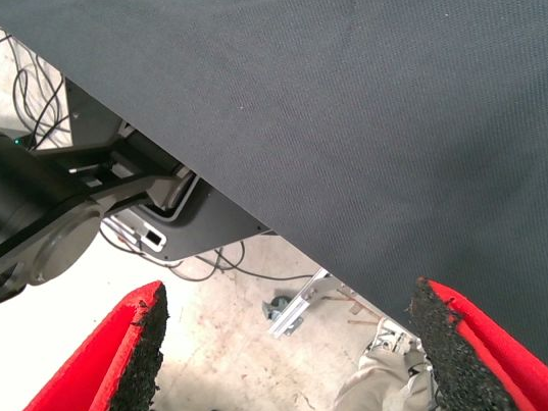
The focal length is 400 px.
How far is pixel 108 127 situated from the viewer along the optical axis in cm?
89.5

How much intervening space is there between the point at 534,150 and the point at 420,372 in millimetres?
1300

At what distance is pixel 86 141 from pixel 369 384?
3.345 ft

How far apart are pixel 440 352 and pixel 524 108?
0.094m

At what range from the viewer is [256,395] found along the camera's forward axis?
1697 millimetres

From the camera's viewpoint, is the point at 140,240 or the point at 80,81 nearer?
the point at 80,81

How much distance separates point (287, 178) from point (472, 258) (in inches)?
3.20

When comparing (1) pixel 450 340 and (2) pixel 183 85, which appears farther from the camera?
(2) pixel 183 85

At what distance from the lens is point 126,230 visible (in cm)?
100.6

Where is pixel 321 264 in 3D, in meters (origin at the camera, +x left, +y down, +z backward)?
(-0.022, 0.027, -0.184)

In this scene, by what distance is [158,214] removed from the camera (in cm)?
93.5

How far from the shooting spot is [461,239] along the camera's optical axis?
0.520 ft

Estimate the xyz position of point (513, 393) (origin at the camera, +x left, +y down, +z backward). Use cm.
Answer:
(-3.9, 3.1, -6.6)

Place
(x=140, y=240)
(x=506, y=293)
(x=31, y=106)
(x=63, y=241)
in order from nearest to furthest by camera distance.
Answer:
(x=506, y=293) < (x=63, y=241) < (x=140, y=240) < (x=31, y=106)

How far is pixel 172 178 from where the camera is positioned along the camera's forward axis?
79.5 cm

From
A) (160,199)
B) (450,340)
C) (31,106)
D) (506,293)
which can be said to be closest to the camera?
(450,340)

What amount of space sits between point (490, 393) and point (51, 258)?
1.610 ft

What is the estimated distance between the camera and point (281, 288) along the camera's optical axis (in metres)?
1.404

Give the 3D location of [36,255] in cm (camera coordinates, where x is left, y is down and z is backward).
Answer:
(26.9, 5.7, -43.0)

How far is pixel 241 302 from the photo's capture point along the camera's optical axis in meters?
1.491

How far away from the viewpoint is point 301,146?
0.534 feet

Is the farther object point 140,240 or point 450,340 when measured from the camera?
point 140,240
